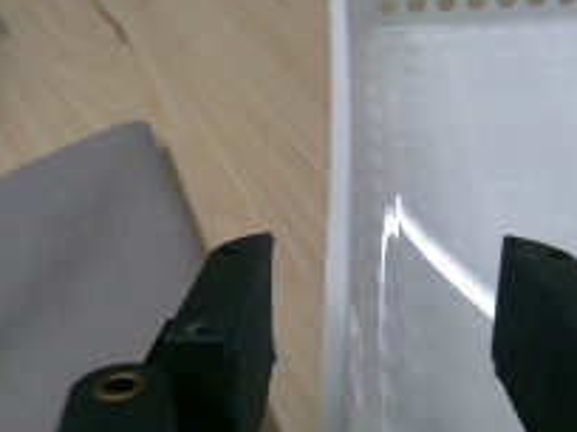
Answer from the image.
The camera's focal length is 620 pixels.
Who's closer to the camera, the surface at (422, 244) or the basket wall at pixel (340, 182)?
That would be the basket wall at pixel (340, 182).

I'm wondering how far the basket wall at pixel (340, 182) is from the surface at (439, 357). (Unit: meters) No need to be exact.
That's roughly 0.08 metres.

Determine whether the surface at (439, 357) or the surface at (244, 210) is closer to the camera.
The surface at (439, 357) is in front.

